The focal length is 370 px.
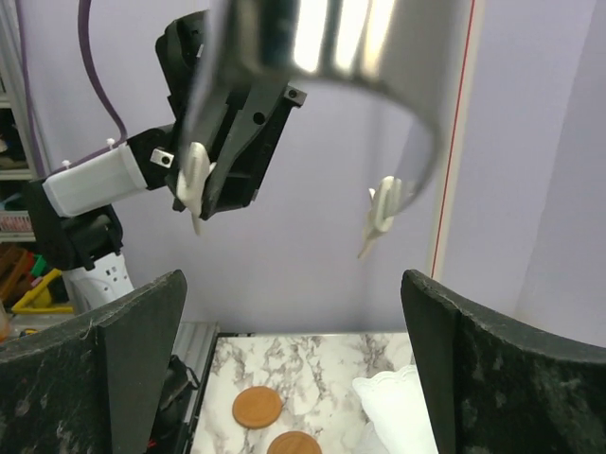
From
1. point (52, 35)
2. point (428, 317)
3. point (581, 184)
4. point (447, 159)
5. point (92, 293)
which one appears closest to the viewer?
point (428, 317)

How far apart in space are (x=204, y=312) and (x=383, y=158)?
21.61 inches

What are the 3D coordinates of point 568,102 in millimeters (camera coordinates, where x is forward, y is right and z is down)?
(724, 519, -251)

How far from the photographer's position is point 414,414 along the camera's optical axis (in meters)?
0.382

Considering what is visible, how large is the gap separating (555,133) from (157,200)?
82.9cm

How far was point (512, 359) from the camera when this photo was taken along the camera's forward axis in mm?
72

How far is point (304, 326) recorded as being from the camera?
0.921 meters

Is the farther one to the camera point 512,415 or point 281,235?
point 281,235

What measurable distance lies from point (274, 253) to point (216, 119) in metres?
0.617

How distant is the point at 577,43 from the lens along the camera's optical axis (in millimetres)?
677

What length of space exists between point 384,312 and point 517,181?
0.421m

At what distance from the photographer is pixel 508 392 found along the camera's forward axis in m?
0.074

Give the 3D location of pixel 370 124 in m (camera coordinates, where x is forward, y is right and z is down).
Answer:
(0.723, 0.126, -0.206)

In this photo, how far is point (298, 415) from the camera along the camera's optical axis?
67.3 cm

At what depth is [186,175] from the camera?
193mm

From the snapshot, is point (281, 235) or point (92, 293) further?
point (281, 235)

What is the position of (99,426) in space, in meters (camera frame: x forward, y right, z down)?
(0.093, -0.052, 0.050)

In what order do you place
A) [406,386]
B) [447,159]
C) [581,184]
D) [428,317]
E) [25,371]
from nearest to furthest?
[25,371]
[428,317]
[406,386]
[447,159]
[581,184]

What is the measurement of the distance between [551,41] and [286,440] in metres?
0.856

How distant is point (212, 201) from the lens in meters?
0.201

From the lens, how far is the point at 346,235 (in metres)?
0.820

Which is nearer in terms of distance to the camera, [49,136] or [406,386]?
[406,386]

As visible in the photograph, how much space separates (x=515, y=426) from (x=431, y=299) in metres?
0.045
